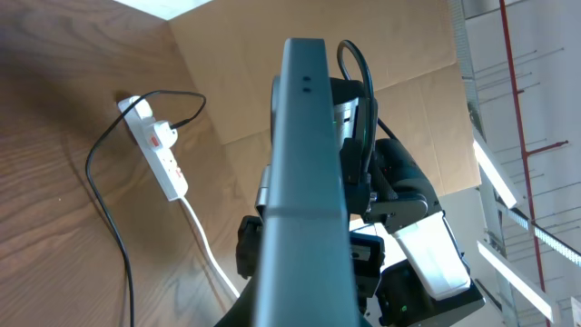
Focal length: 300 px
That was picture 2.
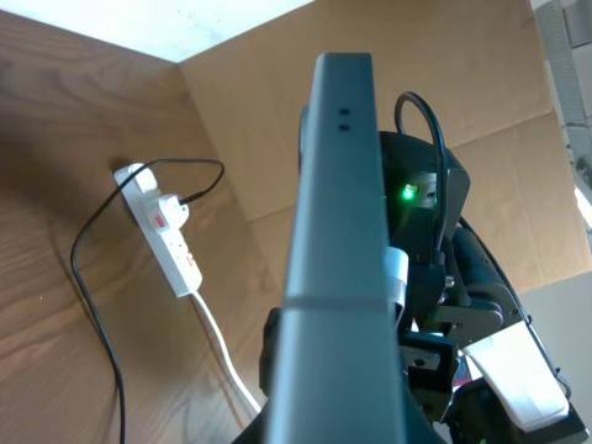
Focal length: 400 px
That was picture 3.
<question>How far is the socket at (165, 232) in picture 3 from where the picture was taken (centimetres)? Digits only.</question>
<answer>61.3</answer>
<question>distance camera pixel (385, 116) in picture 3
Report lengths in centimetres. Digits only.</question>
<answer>91.3</answer>
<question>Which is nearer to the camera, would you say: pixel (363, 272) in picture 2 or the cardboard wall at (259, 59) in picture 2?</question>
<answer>pixel (363, 272) in picture 2</answer>
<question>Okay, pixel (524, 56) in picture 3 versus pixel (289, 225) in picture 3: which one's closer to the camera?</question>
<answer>pixel (524, 56) in picture 3</answer>
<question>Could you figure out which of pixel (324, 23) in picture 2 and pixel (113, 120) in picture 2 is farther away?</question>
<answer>pixel (324, 23) in picture 2</answer>
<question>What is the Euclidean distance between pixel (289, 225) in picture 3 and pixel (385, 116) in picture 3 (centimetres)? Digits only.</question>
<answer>36.4</answer>
